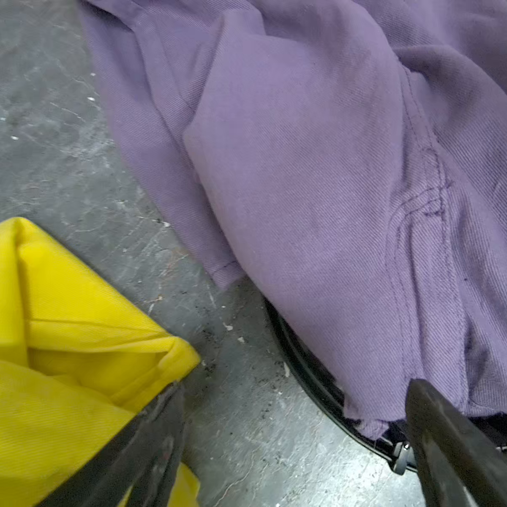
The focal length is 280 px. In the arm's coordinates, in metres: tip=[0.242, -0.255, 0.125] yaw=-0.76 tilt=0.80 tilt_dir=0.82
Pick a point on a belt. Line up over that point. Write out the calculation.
Belt: pixel (303, 374)
Going straight down, the gripper lands at: (297, 374)
Offset right in the image ≈ 0.004 m
Offset up in the image ≈ 0.000 m
Image right, in the arm's axes = (cos(yaw), sin(yaw)) = (cos(-0.76), sin(-0.76)) = (0.725, -0.689)
Image up, in the arm's axes = (-sin(yaw), cos(yaw)) = (0.689, 0.725)
Move = offset right × image right + offset up × image up = 0.004 × (0.725, -0.689) + 0.000 × (0.689, 0.725) = (0.003, -0.003) m
Goal = tip + move = (0.242, -0.255) + (0.003, -0.003) = (0.245, -0.258) m
Length of the move = √(0.003² + (-0.003)²) = 0.004 m
Lined up to begin with (within 0.02 m)? 0.004 < 0.02, so yes
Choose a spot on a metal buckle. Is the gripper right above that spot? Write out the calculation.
Metal buckle: pixel (403, 456)
Going straight down, the gripper lands at: (297, 374)
Offset right in the image ≈ 0.062 m
Offset up in the image ≈ -0.040 m
Image right, in the arm's axes = (cos(yaw), sin(yaw)) = (cos(-0.76), sin(-0.76)) = (0.725, -0.689)
Image up, in the arm's axes = (-sin(yaw), cos(yaw)) = (0.689, 0.725)
Move = offset right × image right + offset up × image up = 0.062 × (0.725, -0.689) + (-0.040) × (0.689, 0.725) = (0.017, -0.072) m
Goal = tip + move = (0.242, -0.255) + (0.017, -0.072) = (0.259, -0.327) m
Length of the move = √(0.017² + (-0.072)²) = 0.074 m
Lined up (within 0.02 m)? 0.074 ≥ 0.02, so no
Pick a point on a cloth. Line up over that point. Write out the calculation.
Cloth: pixel (329, 175)
Going straight down, the gripper lands at: (297, 374)
Offset right in the image ≈ 0.018 m
Offset up in the image ≈ 0.101 m
Image right, in the arm's axes = (cos(yaw), sin(yaw)) = (cos(-0.76), sin(-0.76)) = (0.725, -0.689)
Image up, in the arm's axes = (-sin(yaw), cos(yaw)) = (0.689, 0.725)
Move = offset right × image right + offset up × image up = 0.018 × (0.725, -0.689) + 0.101 × (0.689, 0.725) = (0.083, 0.061) m
Goal = tip + move = (0.242, -0.255) + (0.083, 0.061) = (0.325, -0.194) m
Length of the move = √(0.083² + 0.061²) = 0.103 m
Lined up to begin with (within 0.02 m)? 0.103 ≥ 0.02, so no
